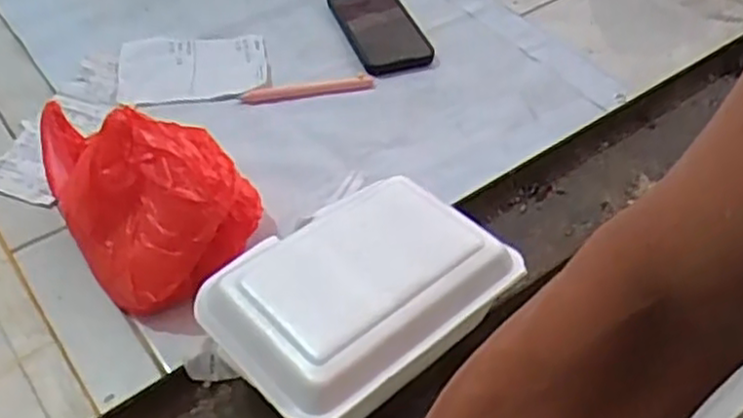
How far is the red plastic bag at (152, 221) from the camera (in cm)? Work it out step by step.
Edge pixels: (58, 208), (264, 208)
Physical size: about 16.6 cm
Apparent size = 264 - 58 = 206 px
Focal length: about 730 px
Distance from the camera = focal length * physical size / apparent size = 730 * 16.6 / 206 = 58.8 cm
